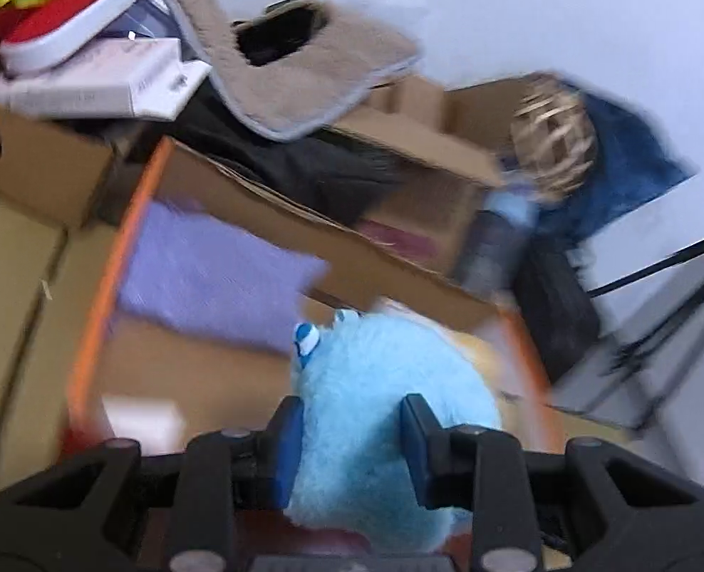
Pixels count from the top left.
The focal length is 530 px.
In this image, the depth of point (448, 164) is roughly 50.6 centimetres.
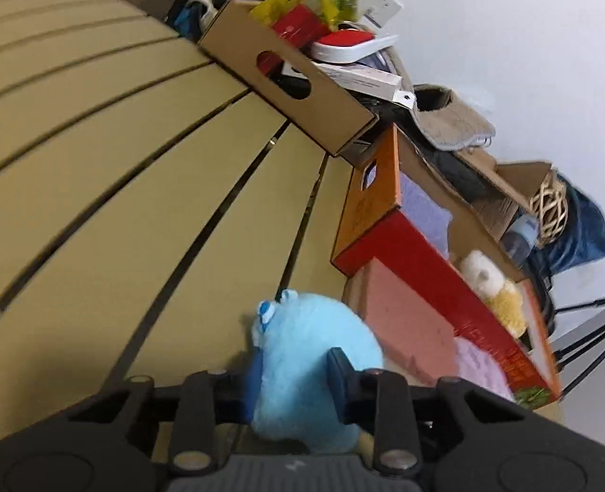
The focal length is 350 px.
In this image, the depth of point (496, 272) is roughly 42.6 centimetres.
